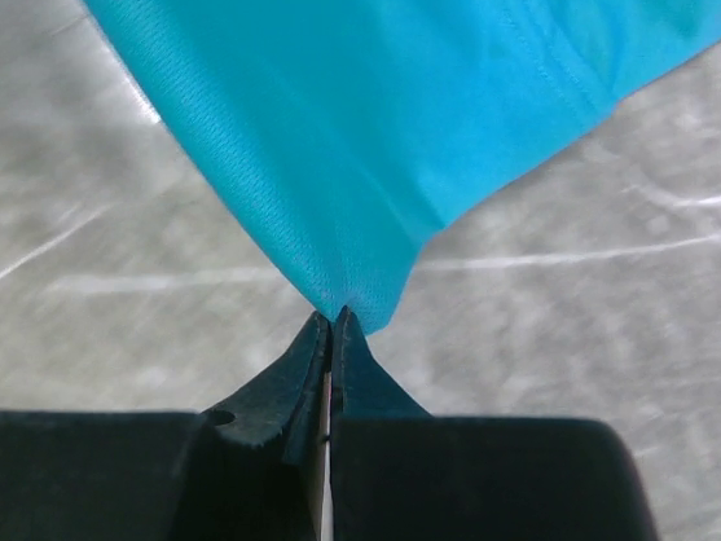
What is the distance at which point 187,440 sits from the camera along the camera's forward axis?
0.109ft

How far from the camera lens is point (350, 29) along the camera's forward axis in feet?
0.677

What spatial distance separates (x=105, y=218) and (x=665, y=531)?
0.364m

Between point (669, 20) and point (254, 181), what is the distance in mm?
207

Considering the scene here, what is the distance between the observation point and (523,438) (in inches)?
1.31

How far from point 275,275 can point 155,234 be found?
0.060 m

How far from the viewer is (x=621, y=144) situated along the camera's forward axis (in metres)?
0.241

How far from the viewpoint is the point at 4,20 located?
212mm

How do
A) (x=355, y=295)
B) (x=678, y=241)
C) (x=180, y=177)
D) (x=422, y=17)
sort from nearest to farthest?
(x=355, y=295), (x=422, y=17), (x=180, y=177), (x=678, y=241)

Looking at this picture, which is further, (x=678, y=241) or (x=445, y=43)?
(x=678, y=241)

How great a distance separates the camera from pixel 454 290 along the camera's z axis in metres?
0.258

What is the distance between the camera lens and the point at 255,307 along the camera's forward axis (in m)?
0.256

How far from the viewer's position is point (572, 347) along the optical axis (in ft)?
0.890

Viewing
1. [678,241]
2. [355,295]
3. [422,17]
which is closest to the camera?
[355,295]

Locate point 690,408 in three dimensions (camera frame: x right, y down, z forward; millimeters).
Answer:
(184, 77, 286)

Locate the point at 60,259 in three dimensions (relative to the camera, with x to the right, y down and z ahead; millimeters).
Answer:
(-146, -5, 244)

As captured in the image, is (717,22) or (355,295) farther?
(717,22)

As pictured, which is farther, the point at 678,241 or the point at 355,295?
the point at 678,241

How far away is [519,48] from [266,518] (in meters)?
0.219

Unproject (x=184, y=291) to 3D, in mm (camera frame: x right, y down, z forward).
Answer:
(-88, 11, 252)

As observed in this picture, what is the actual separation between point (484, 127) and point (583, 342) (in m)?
0.126

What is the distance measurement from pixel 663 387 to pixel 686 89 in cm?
15.6

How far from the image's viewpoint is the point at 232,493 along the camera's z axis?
0.044 m
